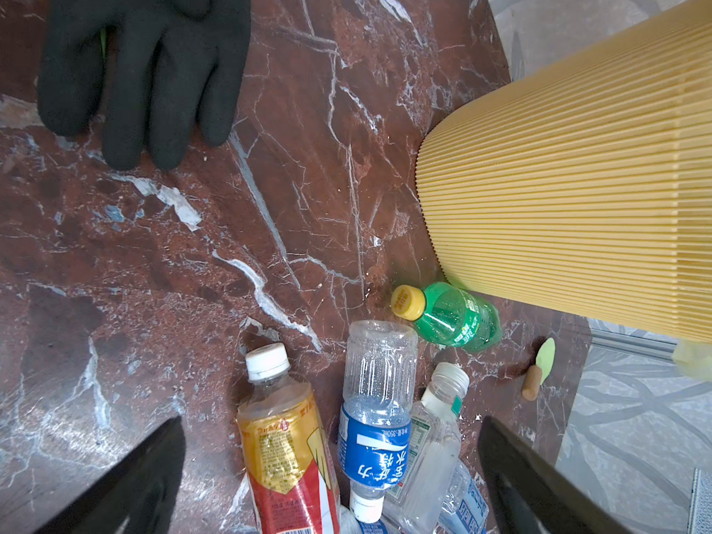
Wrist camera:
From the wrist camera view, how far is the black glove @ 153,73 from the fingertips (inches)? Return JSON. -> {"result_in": 8.1}
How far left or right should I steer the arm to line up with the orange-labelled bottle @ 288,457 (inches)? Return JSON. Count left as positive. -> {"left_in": 1.0}
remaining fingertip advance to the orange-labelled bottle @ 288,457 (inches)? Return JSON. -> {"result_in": 2.5}
